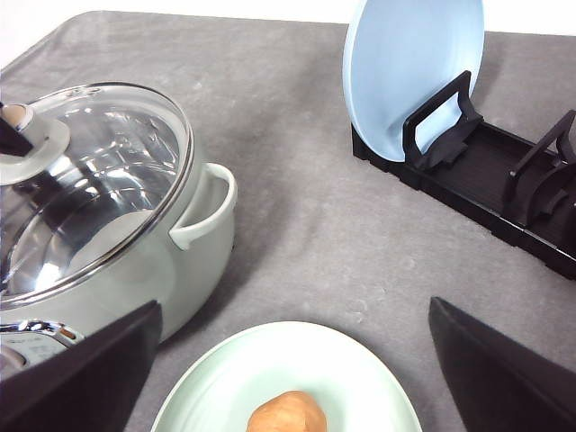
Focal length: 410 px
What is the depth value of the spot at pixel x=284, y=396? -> About 28.4 centimetres.
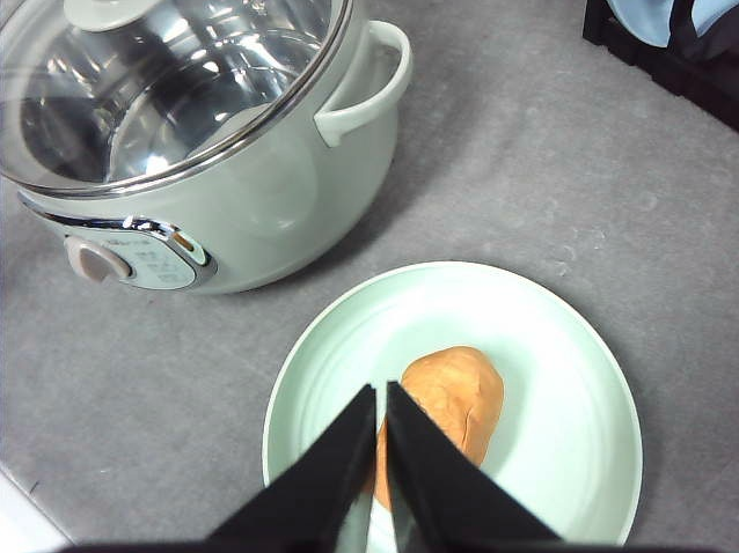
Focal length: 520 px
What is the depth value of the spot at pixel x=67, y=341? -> About 39.8 centimetres.
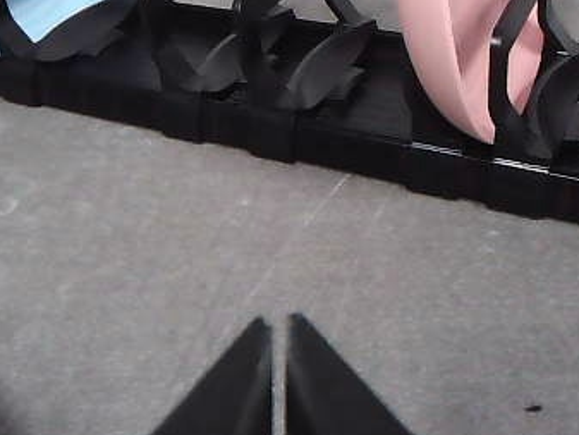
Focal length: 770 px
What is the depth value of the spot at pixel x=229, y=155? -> About 38.2 centimetres.
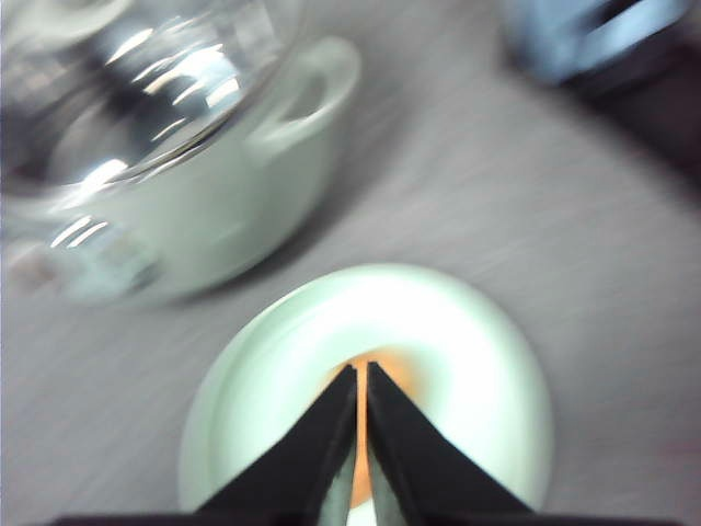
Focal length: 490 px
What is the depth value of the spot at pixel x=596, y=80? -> About 39.2 centimetres.
